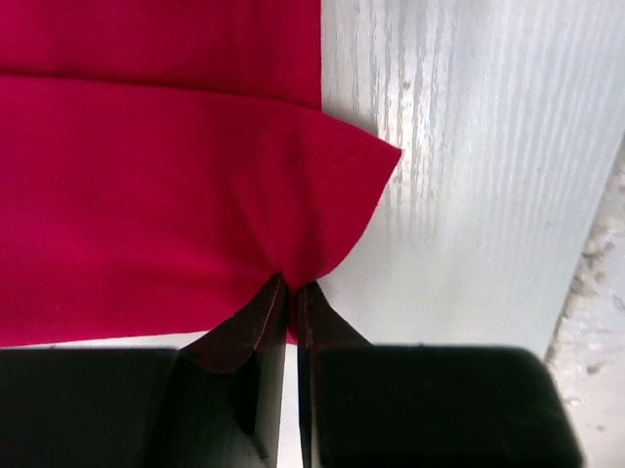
Input: Could you estimate how far pixel (122, 223) is from the camera? Answer in a sentence.
Output: Seen from the camera, pixel (122, 223) lies at a depth of 13.7cm.
Input: How far is pixel (433, 242) from where the picture was taken? Answer in a sentence.
Output: Pixel (433, 242) lies at roughly 15.1cm from the camera.
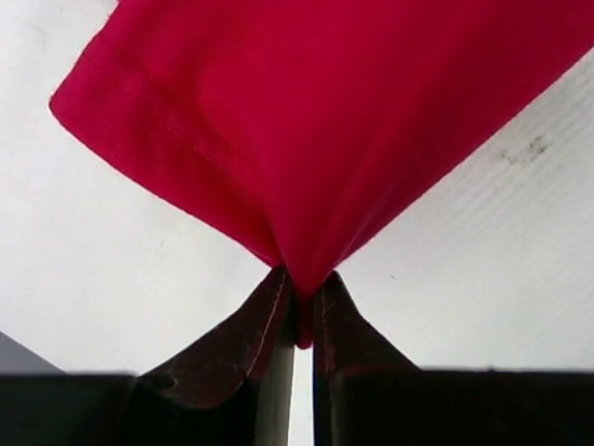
Input: Could you estimate how far pixel (133, 74) is from the camera? Answer in a sentence.
Output: Seen from the camera, pixel (133, 74) lies at a depth of 20.4cm.
Input: How far is pixel (548, 227) from where the picture was taken? Answer in a sentence.
Output: Pixel (548, 227) lies at roughly 21.3cm from the camera.
